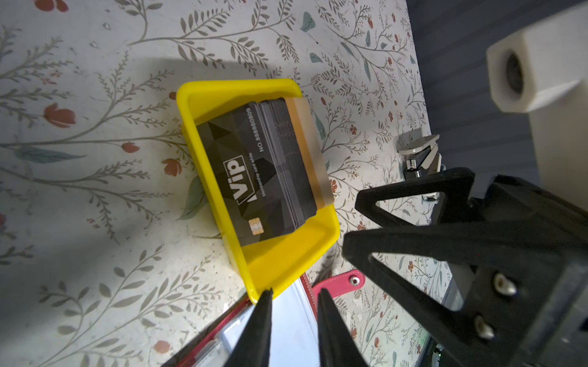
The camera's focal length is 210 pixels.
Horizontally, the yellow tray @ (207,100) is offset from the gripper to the left.
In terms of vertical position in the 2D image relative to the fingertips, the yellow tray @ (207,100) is further up.
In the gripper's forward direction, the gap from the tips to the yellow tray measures 7.0 cm.
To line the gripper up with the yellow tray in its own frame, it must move 7.4 cm up.
